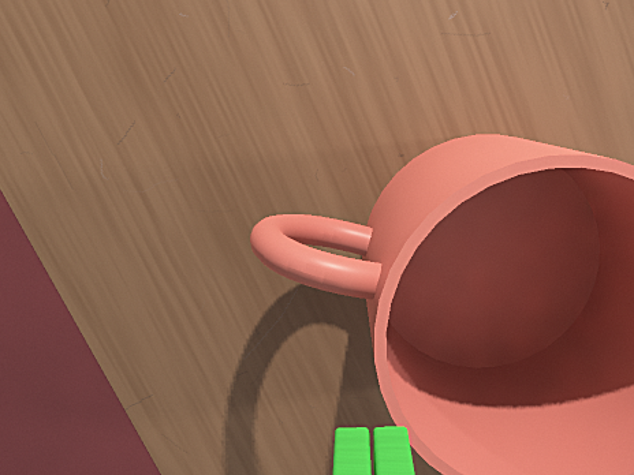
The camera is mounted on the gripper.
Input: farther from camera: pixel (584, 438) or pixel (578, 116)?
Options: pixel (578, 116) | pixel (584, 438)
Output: pixel (578, 116)
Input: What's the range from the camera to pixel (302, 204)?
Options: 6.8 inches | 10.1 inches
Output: 10.1 inches
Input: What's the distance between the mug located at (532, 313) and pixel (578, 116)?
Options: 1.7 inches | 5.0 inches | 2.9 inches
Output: 2.9 inches
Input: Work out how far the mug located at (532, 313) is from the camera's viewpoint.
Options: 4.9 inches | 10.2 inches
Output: 10.2 inches
